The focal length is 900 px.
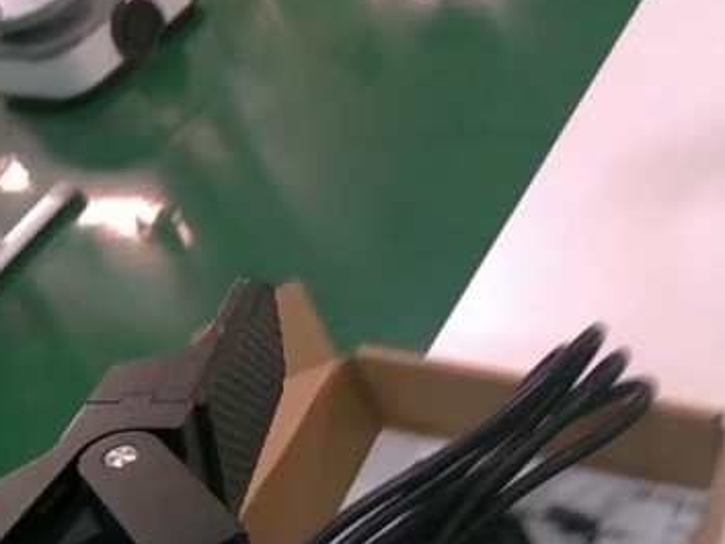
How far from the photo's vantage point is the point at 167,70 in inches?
94.15

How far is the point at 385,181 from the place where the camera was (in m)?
1.834

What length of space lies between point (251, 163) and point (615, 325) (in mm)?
1615

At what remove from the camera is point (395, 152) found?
1.894m

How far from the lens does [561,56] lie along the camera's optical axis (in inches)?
78.98

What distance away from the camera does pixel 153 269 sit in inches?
71.65

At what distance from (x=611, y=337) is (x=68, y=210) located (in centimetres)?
177.5

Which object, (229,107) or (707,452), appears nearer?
(707,452)

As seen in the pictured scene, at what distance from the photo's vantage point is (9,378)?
1711 mm

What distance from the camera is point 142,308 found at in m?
1.742

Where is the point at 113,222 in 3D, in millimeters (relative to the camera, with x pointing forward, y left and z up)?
(1965, 509, 104)

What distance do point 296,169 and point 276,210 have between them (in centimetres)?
13.0

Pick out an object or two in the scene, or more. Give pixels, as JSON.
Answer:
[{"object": "power cord", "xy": [487, 469]}]

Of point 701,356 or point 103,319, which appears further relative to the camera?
point 103,319

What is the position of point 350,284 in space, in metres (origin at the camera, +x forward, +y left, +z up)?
(1.644, 0.017, -0.022)

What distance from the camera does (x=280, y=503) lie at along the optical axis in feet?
1.327

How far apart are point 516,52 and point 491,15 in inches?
7.74

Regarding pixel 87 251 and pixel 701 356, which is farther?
pixel 87 251
